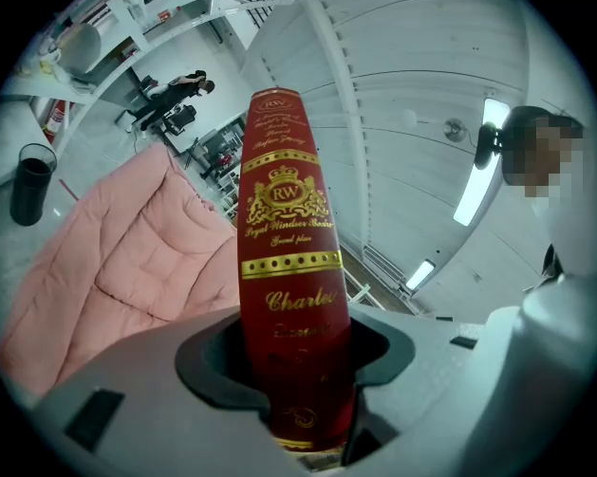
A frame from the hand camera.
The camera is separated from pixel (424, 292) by two hundred fifty-five centimetres.
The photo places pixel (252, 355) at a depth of seven centimetres.
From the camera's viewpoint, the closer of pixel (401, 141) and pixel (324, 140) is pixel (401, 141).
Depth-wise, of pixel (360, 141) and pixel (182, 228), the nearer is pixel (182, 228).
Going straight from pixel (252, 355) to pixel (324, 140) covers three hundred forty-one centimetres.
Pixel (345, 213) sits four hundred sixteen centimetres from the camera.
